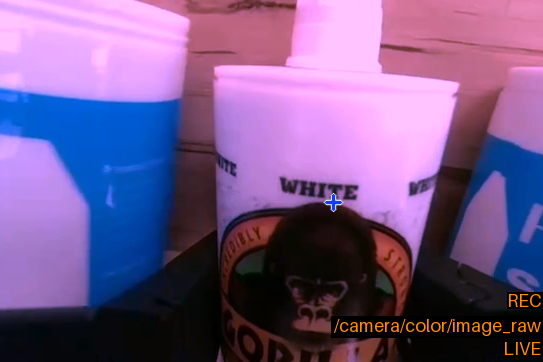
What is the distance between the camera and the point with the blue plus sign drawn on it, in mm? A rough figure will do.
56 mm
